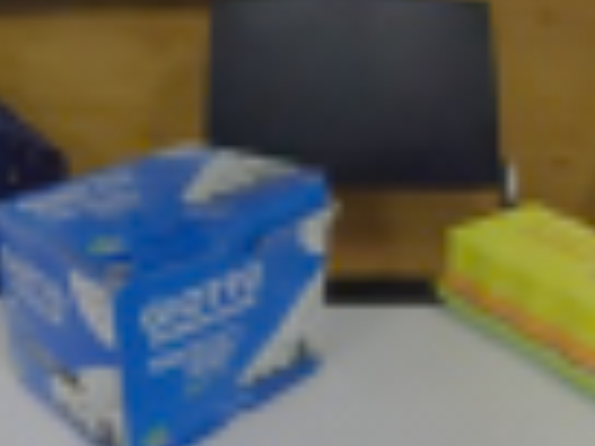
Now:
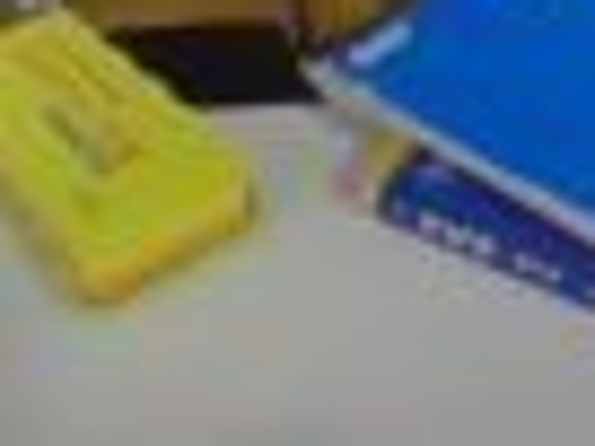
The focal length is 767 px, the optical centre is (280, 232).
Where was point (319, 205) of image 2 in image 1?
out of view
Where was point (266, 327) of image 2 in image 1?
out of view
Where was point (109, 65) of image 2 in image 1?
out of view
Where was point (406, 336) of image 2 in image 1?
out of view
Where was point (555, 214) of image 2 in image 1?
out of view
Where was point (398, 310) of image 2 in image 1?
out of view
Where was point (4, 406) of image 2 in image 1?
out of view
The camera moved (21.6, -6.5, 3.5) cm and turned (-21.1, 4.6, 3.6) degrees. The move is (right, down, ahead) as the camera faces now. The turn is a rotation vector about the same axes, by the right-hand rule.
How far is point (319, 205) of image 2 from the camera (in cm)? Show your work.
Same point in image 1: out of view, so can't triangulate
Estimated depth ~ 32.4 cm
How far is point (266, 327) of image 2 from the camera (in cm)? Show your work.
Same point in image 1: out of view, so can't triangulate
Estimated depth ~ 27.7 cm
